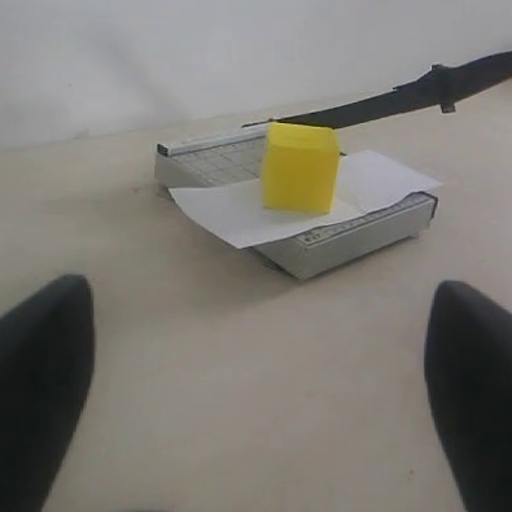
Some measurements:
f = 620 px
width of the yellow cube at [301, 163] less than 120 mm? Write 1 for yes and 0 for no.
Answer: 1
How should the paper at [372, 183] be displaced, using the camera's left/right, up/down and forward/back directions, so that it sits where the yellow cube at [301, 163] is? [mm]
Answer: left 76, up 17, back 88
